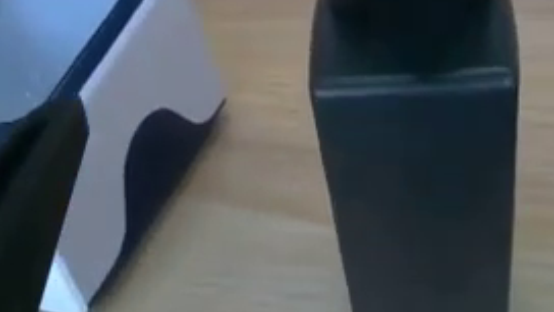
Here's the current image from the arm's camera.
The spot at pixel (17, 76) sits 0.218 m from the camera.
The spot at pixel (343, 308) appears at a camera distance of 0.200 m.
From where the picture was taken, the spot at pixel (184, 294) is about 0.216 m away.
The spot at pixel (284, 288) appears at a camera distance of 0.210 m.
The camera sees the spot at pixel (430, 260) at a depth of 0.126 m.
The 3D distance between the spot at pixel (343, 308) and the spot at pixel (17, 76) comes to 0.126 m.
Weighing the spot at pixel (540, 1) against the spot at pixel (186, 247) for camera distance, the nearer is the spot at pixel (186, 247).
